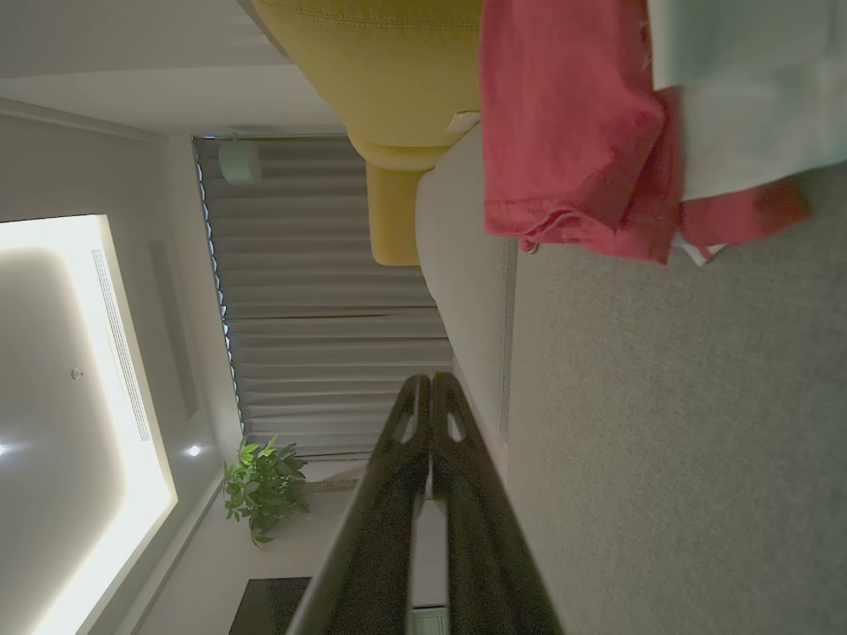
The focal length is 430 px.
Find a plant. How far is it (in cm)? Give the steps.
Location: (263, 477)
Edges: (226, 493), (300, 489)
Apparent size = √((300 − 226)² + (493 − 489)²) = 74 px
Real size ≈ 58.2 cm
Distance = focal length × real size / apparent size = 430 × 58.2 / 74 = 338.2 cm
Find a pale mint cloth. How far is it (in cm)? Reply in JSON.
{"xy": [797, 102], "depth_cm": 10.6}
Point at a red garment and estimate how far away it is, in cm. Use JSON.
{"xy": [580, 129], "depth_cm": 15.7}
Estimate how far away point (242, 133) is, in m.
3.300
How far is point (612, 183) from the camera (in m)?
0.136
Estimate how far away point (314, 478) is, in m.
4.068
